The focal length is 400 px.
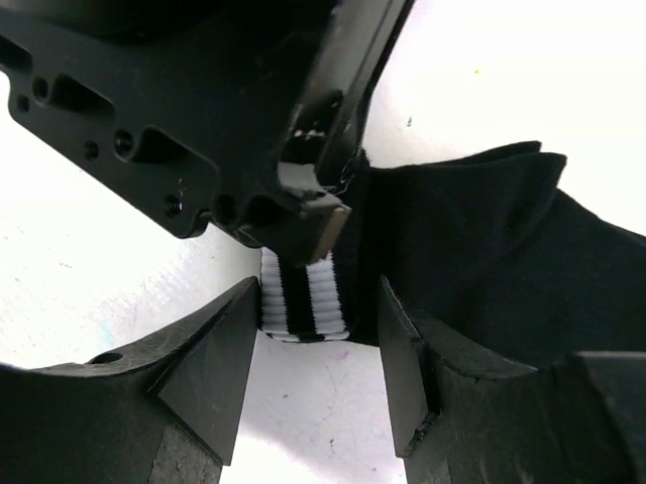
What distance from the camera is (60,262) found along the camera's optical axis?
0.144 m

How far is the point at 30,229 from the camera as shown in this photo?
0.466 ft

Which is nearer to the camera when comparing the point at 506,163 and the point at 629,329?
the point at 506,163

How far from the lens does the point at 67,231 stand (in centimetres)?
14.4

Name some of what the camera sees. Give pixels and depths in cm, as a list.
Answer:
- striped cuff [303,304]: 14.5 cm

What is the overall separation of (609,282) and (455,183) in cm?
8.9

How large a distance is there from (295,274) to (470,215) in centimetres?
7.5

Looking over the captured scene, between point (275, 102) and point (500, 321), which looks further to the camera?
point (500, 321)

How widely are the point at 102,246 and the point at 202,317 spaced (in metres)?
0.070

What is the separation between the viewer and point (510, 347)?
0.571ft

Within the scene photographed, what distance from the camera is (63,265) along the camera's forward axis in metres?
0.145

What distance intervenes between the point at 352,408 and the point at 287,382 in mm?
31

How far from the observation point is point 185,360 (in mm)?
77

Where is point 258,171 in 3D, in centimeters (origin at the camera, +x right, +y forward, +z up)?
(-0.9, 4.7, 0.8)

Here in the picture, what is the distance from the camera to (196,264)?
6.07 inches

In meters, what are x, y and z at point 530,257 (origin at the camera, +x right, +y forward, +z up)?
(0.087, 0.173, -0.008)

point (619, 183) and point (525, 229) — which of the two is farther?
point (619, 183)

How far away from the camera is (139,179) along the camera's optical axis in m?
0.061
